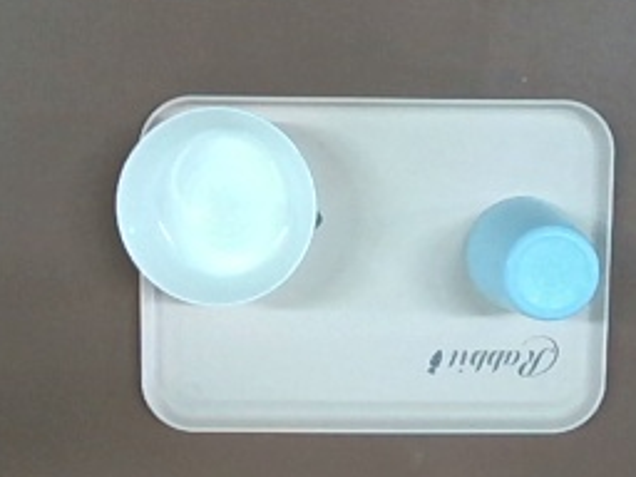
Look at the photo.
**The cream tray seen at (358, 376) and the light blue cup seen at (535, 262): which one is nearer to the camera?**
The light blue cup

**What's the length of the vector from the cream tray seen at (358, 376) to the white bowl seen at (219, 207) in centimeters?**
About 14.7 cm

**will need to grip the white bowl seen at (219, 207), how wide is it
In centimeters, please.**
About 12.2 cm

